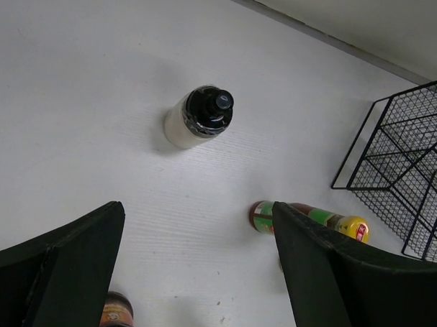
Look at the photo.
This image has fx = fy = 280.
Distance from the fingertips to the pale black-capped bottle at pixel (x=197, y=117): 7.3 inches.
